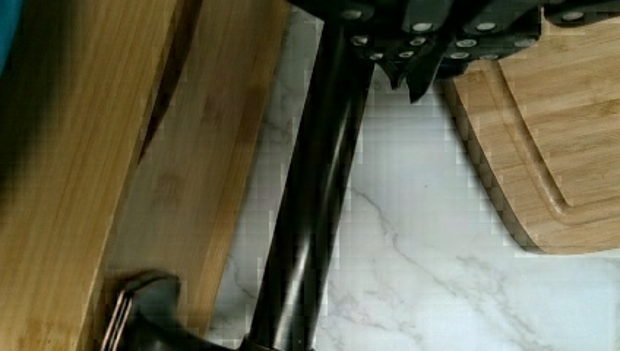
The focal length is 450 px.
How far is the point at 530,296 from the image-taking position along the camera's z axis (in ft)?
0.74

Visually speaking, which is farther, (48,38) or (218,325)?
(218,325)

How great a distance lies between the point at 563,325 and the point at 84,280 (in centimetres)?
21.6

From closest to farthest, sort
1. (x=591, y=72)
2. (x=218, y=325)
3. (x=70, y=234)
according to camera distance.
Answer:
(x=70, y=234) < (x=591, y=72) < (x=218, y=325)

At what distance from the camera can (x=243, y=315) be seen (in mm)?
235

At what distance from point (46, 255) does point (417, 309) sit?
6.81 inches

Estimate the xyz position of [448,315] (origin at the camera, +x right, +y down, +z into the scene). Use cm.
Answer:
(6.6, 7.2, 22.7)

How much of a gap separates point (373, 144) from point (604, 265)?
0.13m

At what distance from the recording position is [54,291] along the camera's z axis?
0.11 metres

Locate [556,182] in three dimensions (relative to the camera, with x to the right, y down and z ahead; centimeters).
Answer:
(11.0, 0.5, 20.7)

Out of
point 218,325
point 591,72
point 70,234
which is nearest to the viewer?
point 70,234

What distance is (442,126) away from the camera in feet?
0.79

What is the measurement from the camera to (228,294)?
0.778 ft

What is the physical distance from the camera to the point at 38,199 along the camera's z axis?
0.364ft

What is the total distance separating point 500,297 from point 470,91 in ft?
0.34

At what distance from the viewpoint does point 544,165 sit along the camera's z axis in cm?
21.0

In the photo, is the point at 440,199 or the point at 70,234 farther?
the point at 440,199

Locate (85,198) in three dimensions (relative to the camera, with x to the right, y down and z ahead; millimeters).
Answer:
(-57, 7, 111)

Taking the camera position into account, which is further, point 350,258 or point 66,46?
point 350,258

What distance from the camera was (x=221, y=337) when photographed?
23.4 centimetres

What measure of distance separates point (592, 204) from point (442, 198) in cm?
6.7

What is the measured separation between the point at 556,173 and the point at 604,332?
0.282 feet

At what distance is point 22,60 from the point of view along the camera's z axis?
0.11 metres
